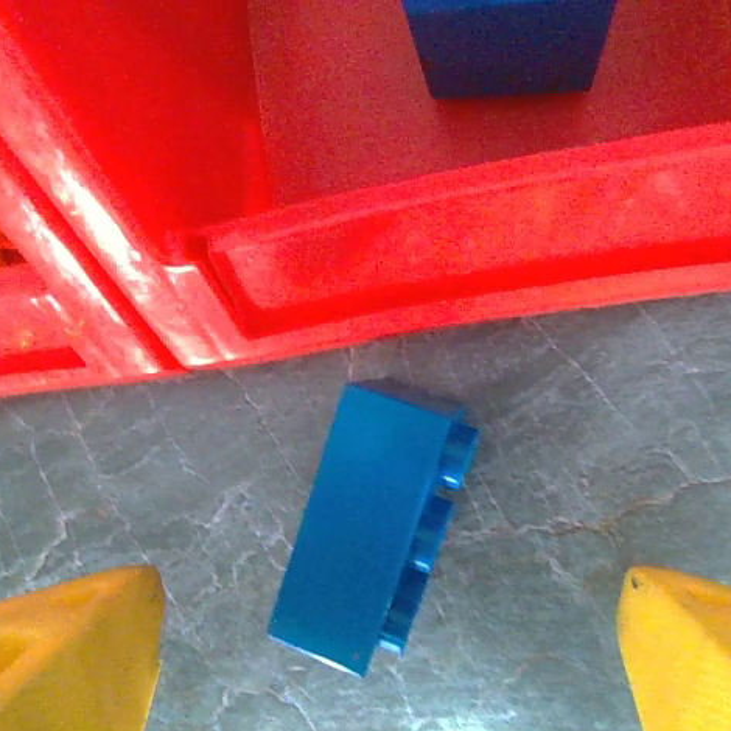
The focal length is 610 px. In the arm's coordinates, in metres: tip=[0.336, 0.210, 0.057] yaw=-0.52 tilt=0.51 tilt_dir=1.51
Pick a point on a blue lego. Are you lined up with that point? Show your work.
Blue lego: pixel (361, 537)
Going straight down, the gripper lands at: (405, 577)
Gap right in the image ≈ -0.008 m
Gap up in the image ≈ 0.007 m
Image right, in the arm's axes = (cos(yaw), sin(yaw)) = (cos(-0.52), sin(-0.52)) = (0.868, -0.497)
Image up, in the arm's axes = (-sin(yaw), cos(yaw)) = (0.497, 0.868)
Move = gap right × image right + gap up × image up = -0.008 × (0.868, -0.497) + 0.007 × (0.497, 0.868) = (-0.003, 0.010) m
Goal = tip + move = (0.336, 0.210) + (-0.003, 0.010) = (0.333, 0.220) m
Length of the move = √((-0.003)² + 0.010²) = 0.010 m
Lined up (within 0.02 m)? 0.010 < 0.02, so yes
